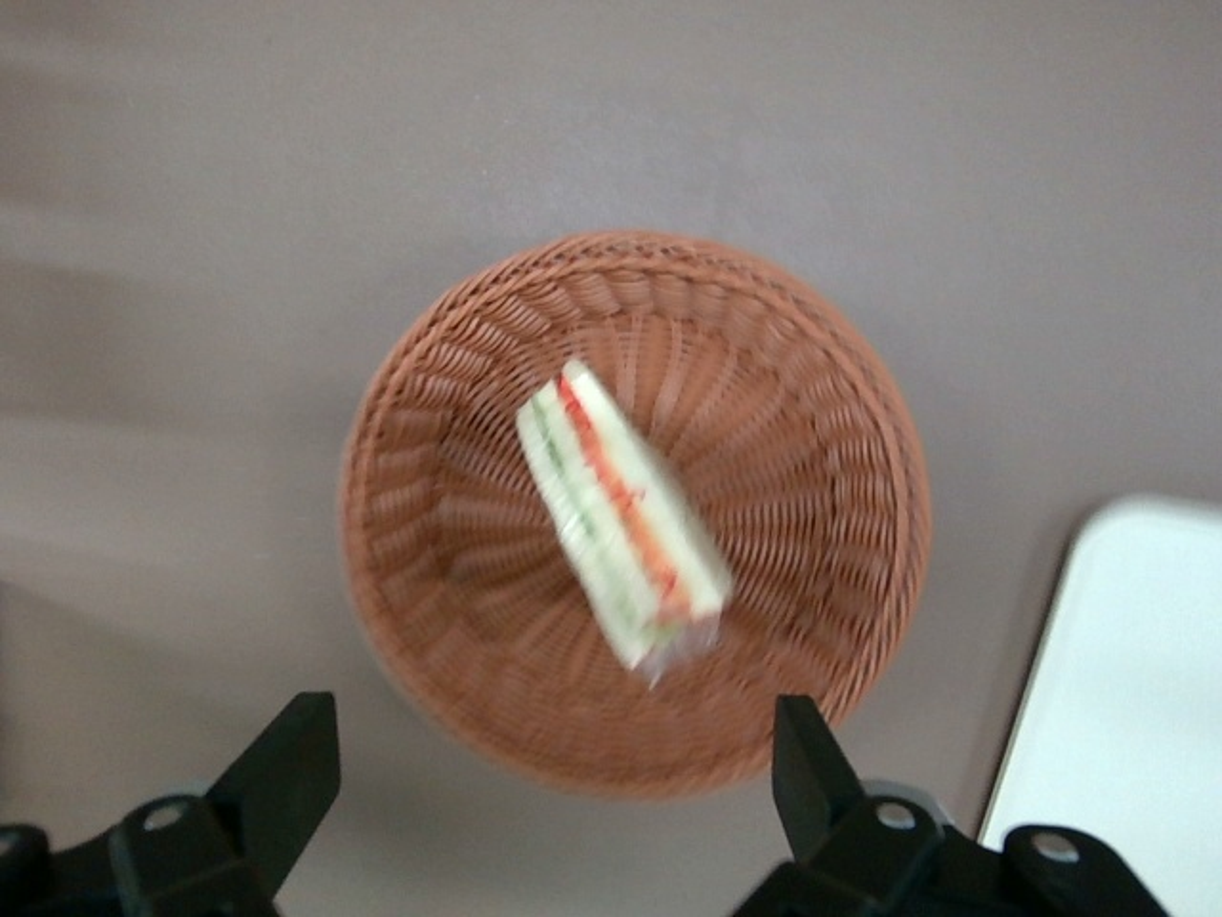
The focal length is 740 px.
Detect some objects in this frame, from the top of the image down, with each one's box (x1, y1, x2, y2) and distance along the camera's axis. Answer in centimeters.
- brown wicker basket: [342, 231, 930, 797], 39.5 cm
- wrapped sandwich: [517, 361, 731, 682], 30.3 cm
- white tray: [981, 497, 1222, 917], 42.9 cm

